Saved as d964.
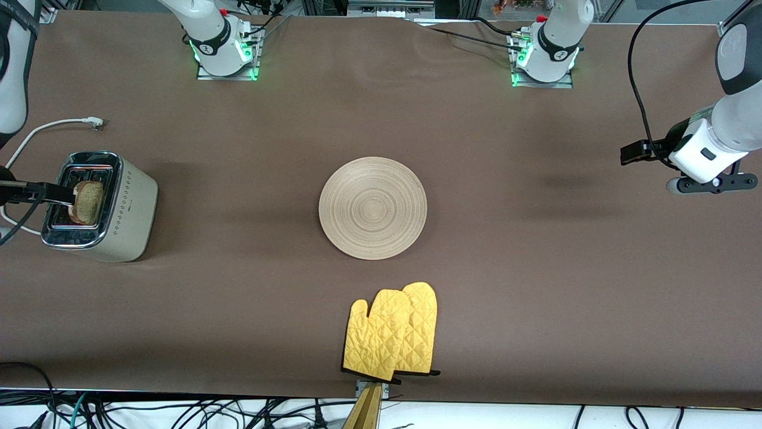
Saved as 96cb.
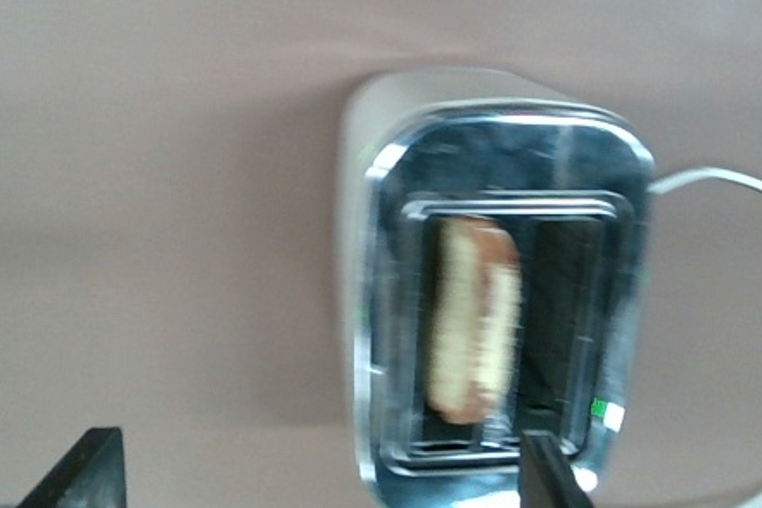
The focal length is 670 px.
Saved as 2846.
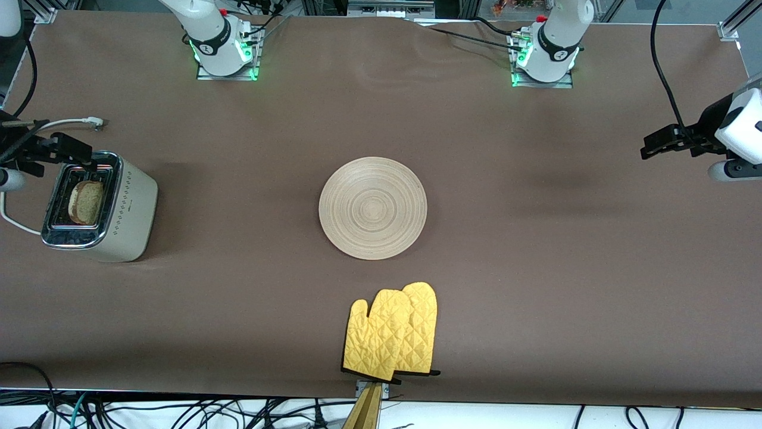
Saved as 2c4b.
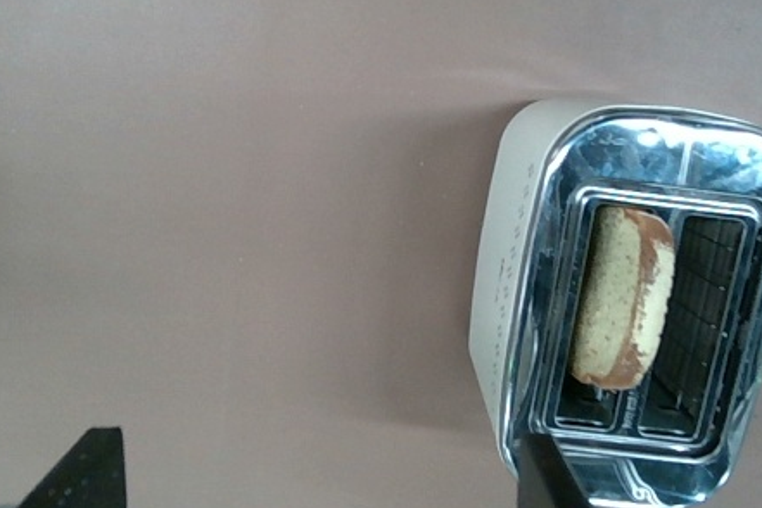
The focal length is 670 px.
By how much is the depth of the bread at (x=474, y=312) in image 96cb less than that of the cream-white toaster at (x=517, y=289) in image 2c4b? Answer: 0.071 m
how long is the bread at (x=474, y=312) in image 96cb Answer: Around 0.109 m
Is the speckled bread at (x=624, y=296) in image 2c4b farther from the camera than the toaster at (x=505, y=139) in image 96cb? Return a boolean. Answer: True
